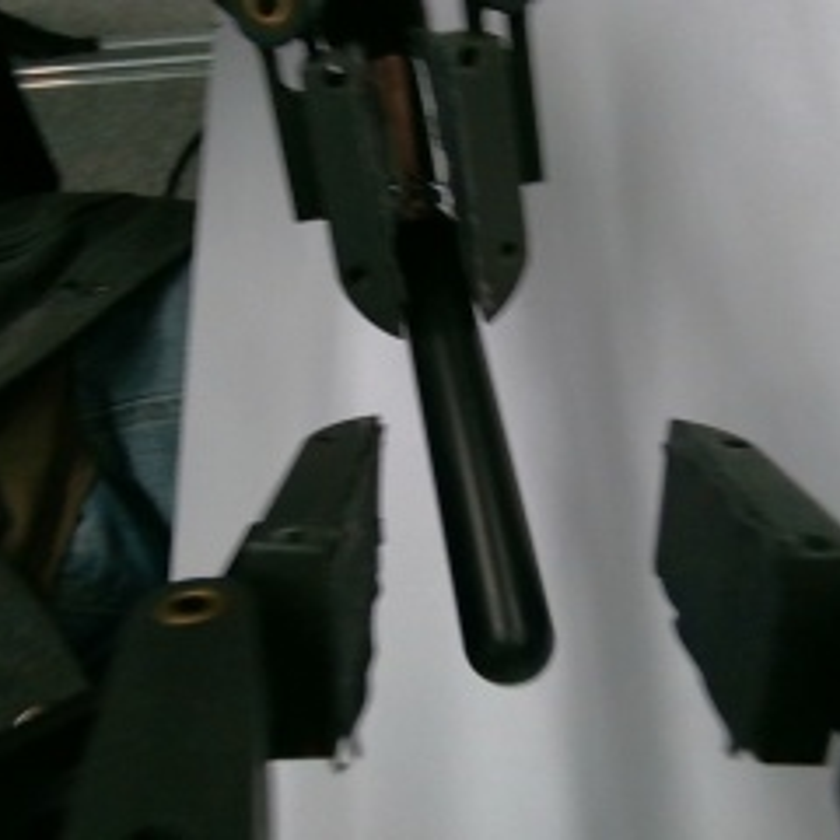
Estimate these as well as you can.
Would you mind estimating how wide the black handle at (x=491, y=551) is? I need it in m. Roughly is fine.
0.01m
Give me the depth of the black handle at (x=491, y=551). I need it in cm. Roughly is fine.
10cm
